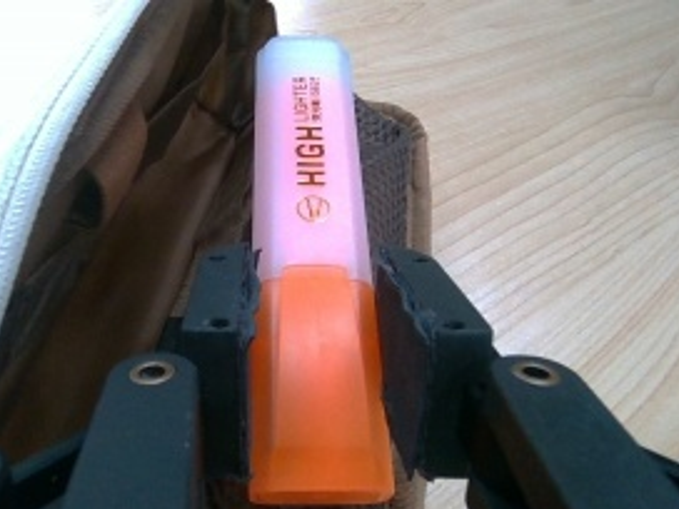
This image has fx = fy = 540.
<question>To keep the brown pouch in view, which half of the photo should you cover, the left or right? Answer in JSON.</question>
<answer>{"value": "right"}</answer>
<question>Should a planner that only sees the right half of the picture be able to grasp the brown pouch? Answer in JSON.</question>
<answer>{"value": "no"}</answer>
